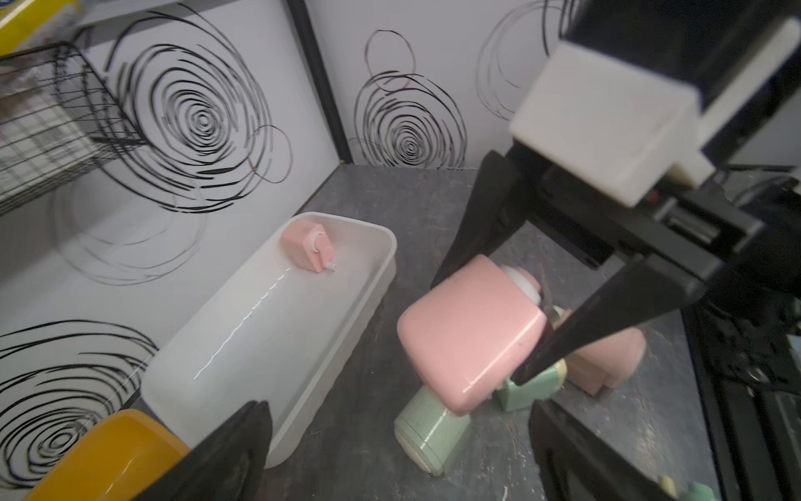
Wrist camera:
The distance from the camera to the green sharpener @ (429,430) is 9.9 inches.
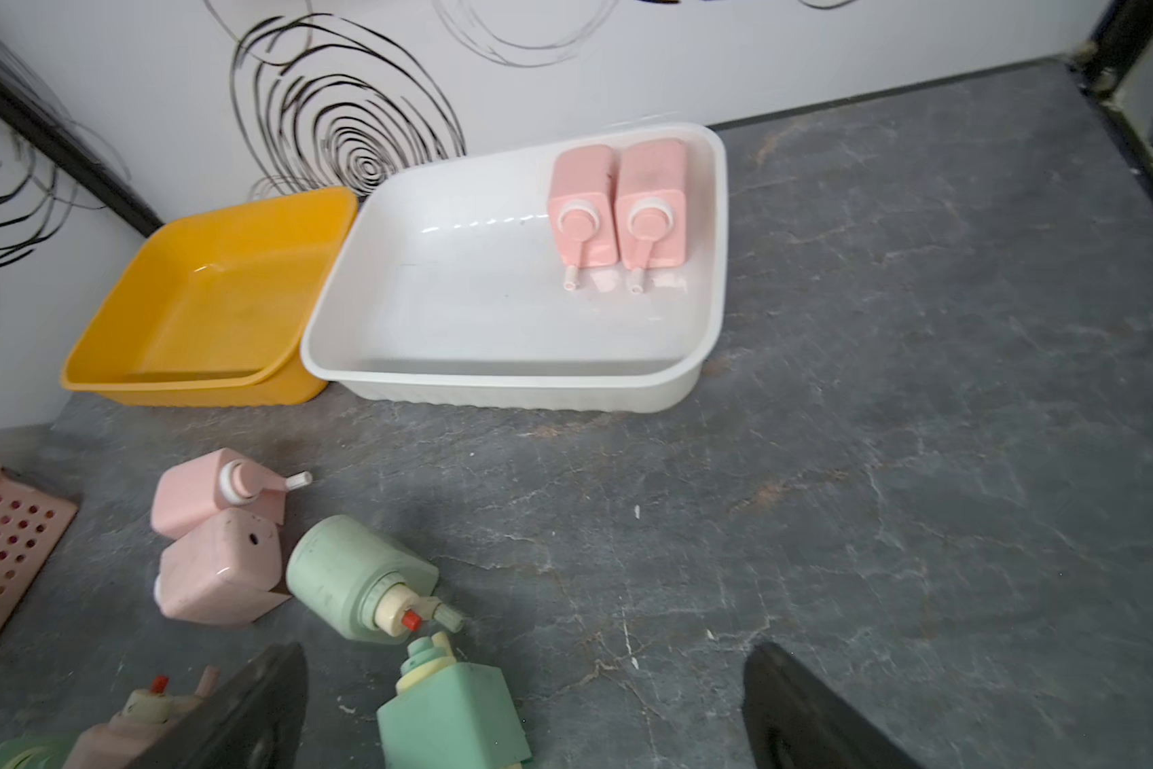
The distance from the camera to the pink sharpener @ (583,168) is 15.2 inches.
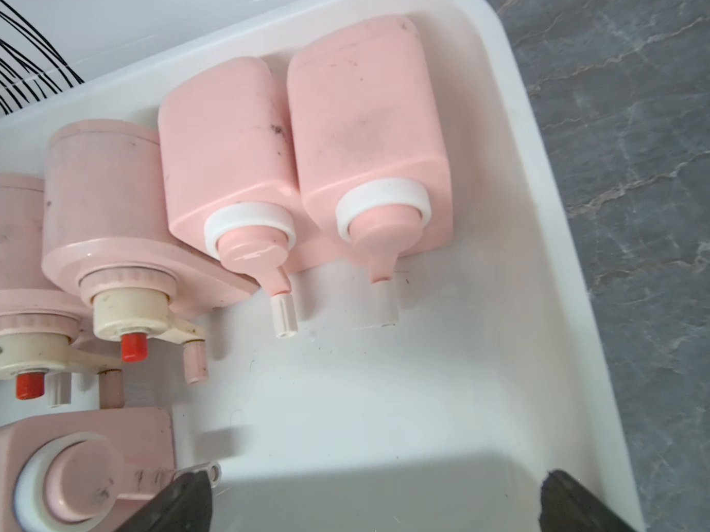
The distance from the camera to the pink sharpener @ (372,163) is 4.5 inches.
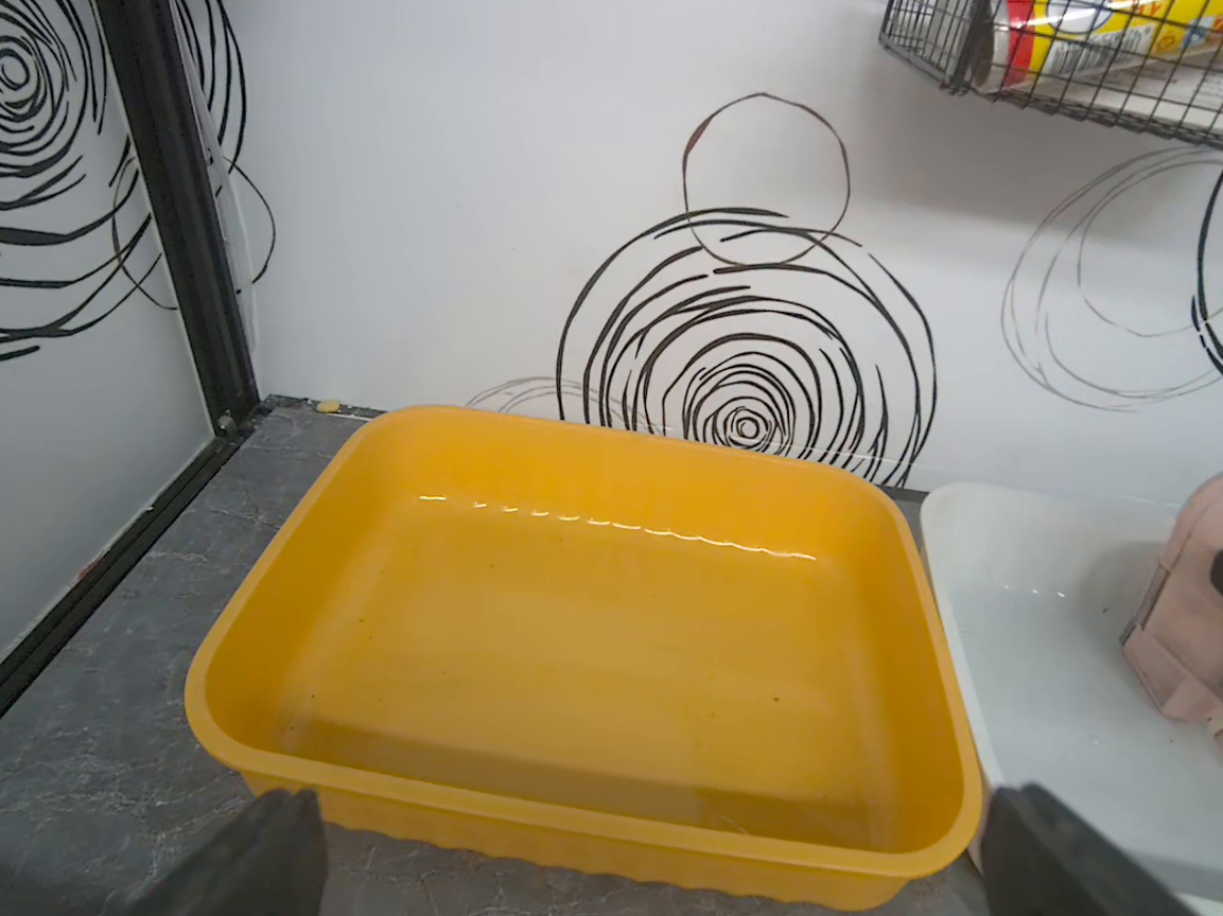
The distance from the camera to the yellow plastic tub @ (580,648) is 16.6 inches.
